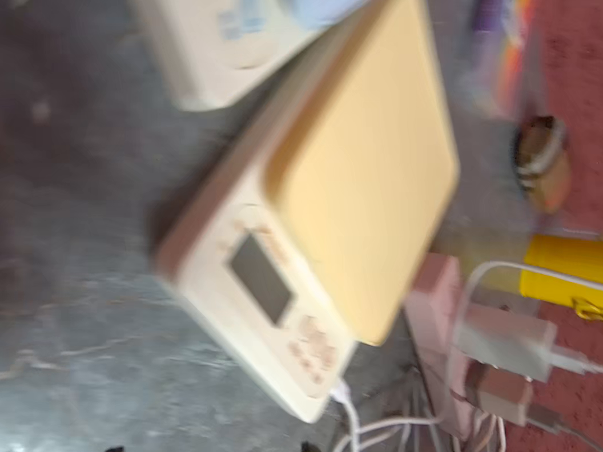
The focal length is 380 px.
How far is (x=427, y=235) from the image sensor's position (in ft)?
0.838

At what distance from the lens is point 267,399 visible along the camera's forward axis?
208mm

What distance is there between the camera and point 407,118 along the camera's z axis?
0.211 meters

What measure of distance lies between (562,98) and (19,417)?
0.700 meters

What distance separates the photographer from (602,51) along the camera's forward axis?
1.778 ft

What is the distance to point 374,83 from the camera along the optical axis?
18.1 centimetres

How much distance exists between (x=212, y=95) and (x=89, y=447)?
0.421 ft

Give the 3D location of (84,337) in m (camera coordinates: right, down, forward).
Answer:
(-0.075, 0.037, 0.120)

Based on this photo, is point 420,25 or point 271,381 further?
point 420,25

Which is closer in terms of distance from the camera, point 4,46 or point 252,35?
point 4,46

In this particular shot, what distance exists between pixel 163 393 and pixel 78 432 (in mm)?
37

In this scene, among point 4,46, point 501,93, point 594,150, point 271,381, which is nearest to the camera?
point 4,46

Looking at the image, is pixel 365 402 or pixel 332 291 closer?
pixel 332 291

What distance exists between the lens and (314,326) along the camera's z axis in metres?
0.199

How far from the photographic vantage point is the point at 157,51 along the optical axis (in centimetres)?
13.0

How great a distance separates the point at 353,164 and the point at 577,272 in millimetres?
558

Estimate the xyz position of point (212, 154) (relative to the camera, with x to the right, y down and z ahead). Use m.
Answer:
(-0.037, -0.028, 0.157)

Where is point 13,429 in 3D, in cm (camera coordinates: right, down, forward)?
(-9.2, 6.1, 10.3)

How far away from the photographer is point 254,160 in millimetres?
149

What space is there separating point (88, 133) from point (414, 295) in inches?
10.26

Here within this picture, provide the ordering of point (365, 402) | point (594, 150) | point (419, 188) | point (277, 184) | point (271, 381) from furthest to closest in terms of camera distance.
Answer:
1. point (594, 150)
2. point (365, 402)
3. point (419, 188)
4. point (271, 381)
5. point (277, 184)

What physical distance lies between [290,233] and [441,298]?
0.194 m

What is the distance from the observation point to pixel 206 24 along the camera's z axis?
125 mm
